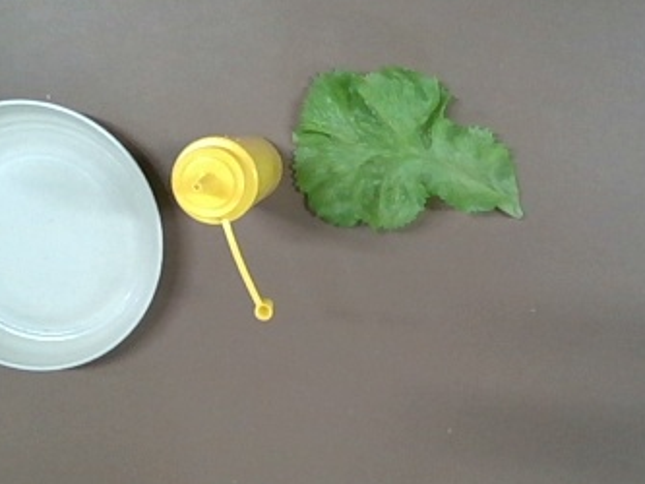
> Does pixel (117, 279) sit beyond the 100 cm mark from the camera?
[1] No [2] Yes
[1] No
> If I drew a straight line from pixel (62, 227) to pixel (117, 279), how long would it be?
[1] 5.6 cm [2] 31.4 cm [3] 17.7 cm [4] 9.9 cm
[1] 5.6 cm
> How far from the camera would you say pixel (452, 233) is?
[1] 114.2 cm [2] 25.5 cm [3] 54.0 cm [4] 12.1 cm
[3] 54.0 cm
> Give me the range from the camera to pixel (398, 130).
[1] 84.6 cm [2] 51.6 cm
[2] 51.6 cm
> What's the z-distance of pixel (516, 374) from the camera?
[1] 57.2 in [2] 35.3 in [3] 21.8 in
[3] 21.8 in
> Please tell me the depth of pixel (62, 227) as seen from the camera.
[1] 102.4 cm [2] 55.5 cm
[2] 55.5 cm
